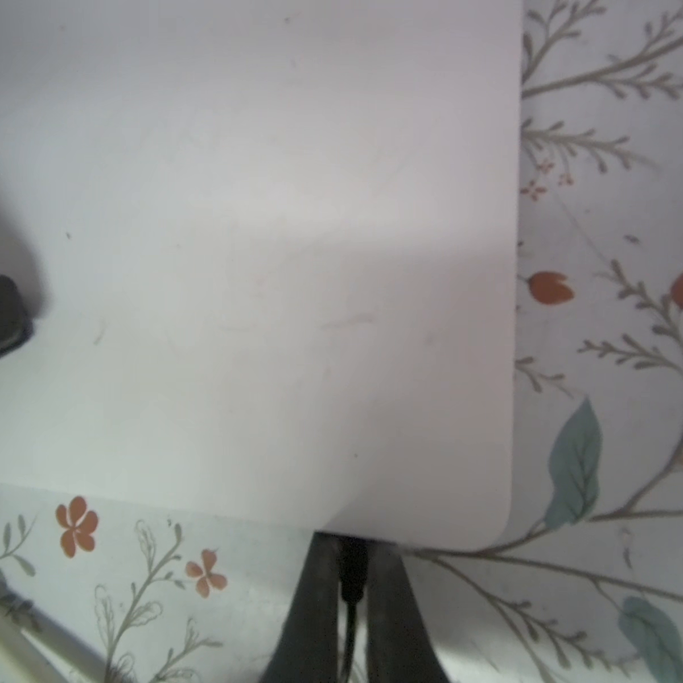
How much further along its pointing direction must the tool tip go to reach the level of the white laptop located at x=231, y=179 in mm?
33 millimeters.
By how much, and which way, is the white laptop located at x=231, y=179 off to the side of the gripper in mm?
Left 30 millimeters.
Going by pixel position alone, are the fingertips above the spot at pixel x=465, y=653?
Yes.
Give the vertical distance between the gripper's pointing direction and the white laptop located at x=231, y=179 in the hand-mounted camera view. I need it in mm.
Up 78 millimeters.
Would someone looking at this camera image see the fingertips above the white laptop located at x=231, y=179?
No.
